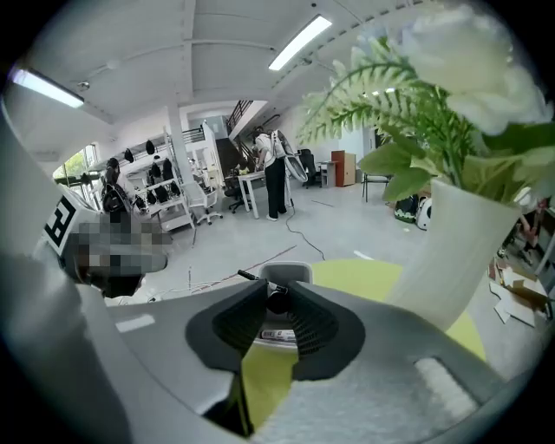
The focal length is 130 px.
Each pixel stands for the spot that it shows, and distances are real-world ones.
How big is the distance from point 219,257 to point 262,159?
1.475 m

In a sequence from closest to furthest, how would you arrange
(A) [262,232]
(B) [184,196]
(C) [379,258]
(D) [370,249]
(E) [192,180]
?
1. (C) [379,258]
2. (D) [370,249]
3. (A) [262,232]
4. (B) [184,196]
5. (E) [192,180]

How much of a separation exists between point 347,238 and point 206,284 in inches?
60.50

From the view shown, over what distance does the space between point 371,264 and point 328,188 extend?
3.410 metres

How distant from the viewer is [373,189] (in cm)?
277.7

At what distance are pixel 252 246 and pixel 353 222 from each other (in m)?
1.384

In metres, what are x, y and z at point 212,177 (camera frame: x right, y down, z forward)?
(-2.465, -1.609, 4.576)

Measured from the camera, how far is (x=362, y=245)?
1.235 meters

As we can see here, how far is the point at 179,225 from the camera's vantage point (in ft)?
7.357

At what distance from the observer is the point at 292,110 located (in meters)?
3.566

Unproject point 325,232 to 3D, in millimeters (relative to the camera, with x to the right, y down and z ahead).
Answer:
(597, 165, 1578)

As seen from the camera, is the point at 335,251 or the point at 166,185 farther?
the point at 166,185

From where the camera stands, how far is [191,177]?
243.5 cm

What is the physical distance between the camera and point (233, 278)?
1.113 m

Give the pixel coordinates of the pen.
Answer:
(248, 276)

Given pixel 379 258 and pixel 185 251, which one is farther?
pixel 185 251

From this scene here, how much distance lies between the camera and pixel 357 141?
10.799 feet

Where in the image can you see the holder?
(284, 272)

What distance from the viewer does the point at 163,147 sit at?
7.076 feet
